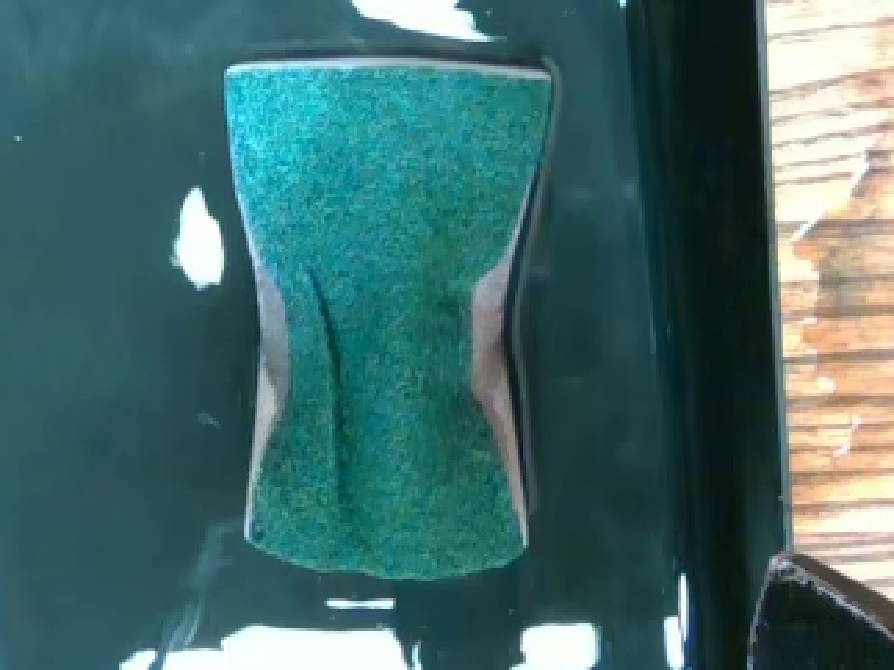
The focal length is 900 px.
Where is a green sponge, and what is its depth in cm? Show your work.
Pixel: (388, 148)
Edge pixels: (388, 62), (388, 577)
Span in the image = 577 - 62 = 515 px
Physical span ≈ 9.3 cm
Distance from the camera = focal length · physical span / span in the image = 900 · 9.3 / 515 = 16.3 cm
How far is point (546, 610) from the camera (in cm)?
19.4
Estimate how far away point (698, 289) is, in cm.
16.6
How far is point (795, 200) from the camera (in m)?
0.175
